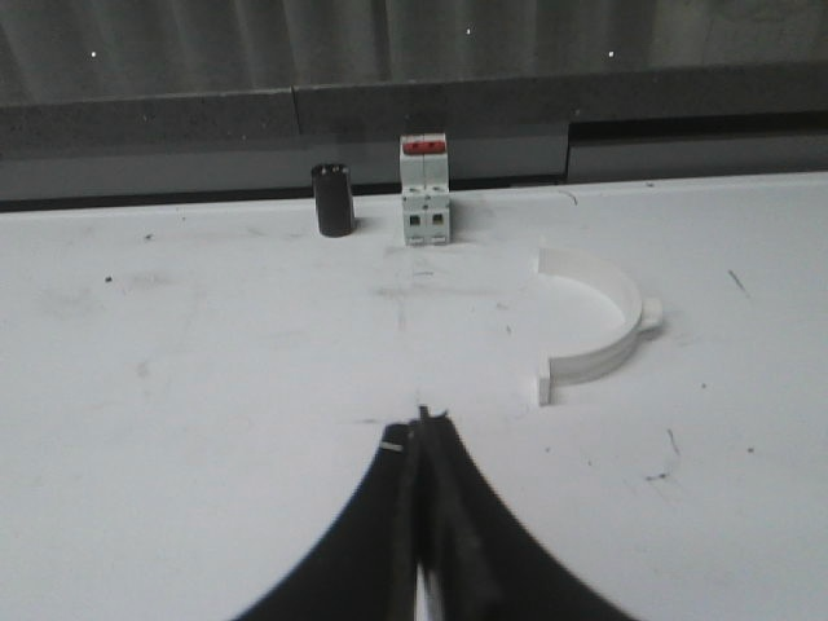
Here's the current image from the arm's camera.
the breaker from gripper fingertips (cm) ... 38
